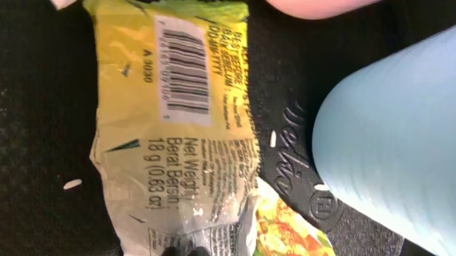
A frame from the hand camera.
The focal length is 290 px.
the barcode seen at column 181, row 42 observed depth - 87 mm
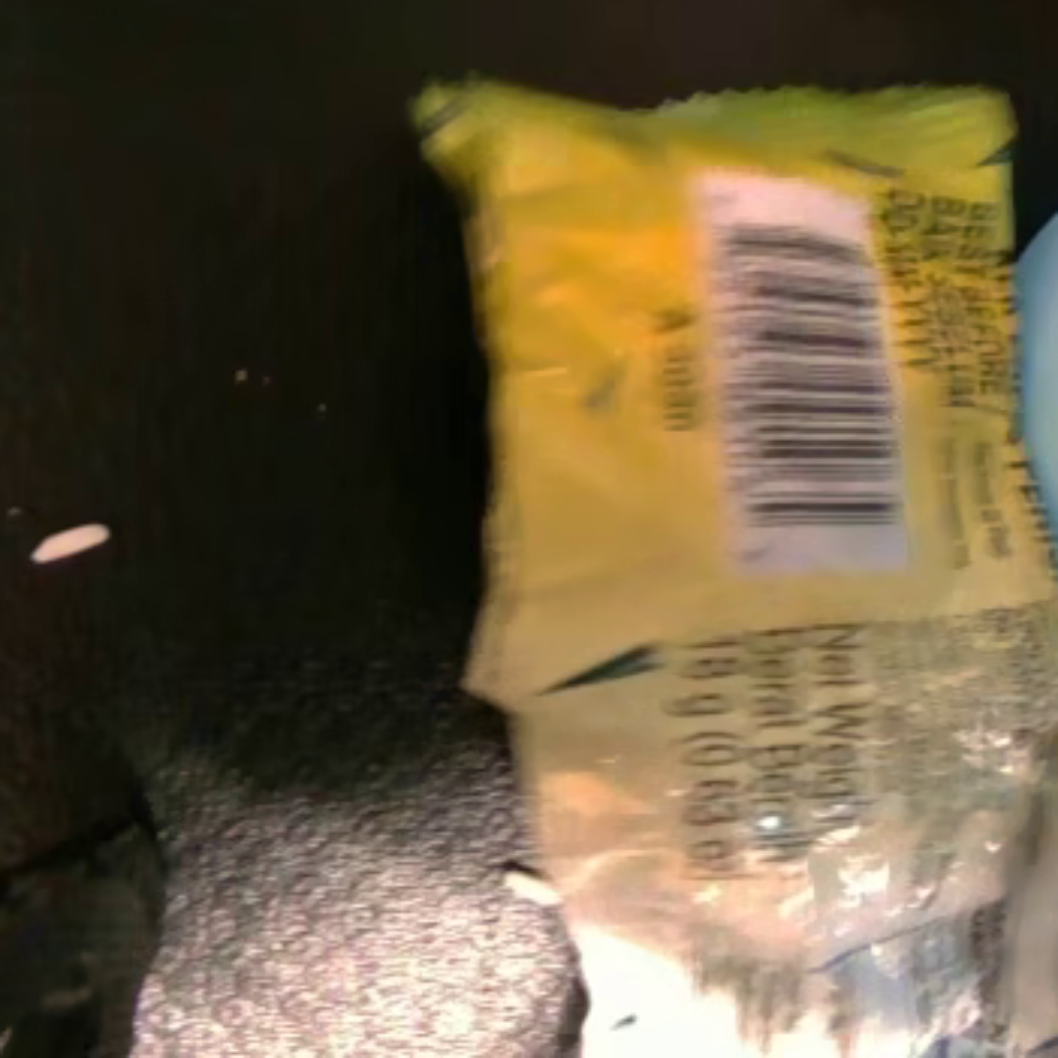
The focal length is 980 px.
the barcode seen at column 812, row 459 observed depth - 81 mm
